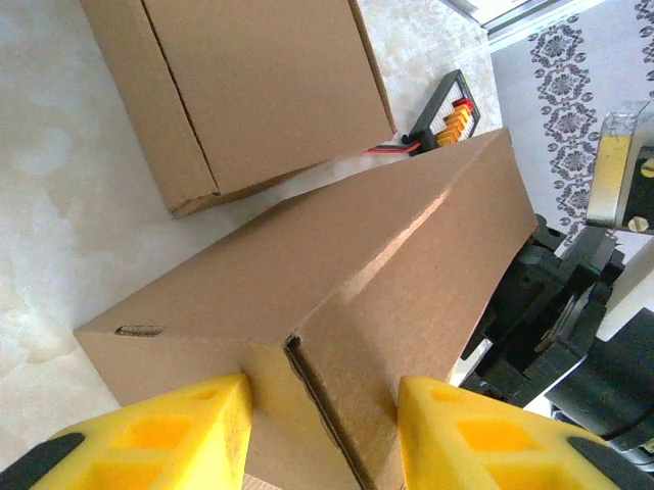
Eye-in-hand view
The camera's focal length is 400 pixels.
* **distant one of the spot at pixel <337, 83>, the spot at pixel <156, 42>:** the spot at pixel <337, 83>
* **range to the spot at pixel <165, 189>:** 0.208 m
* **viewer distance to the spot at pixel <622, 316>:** 0.154 m
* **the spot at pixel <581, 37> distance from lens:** 0.591 m
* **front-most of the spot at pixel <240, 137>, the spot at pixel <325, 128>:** the spot at pixel <240, 137>
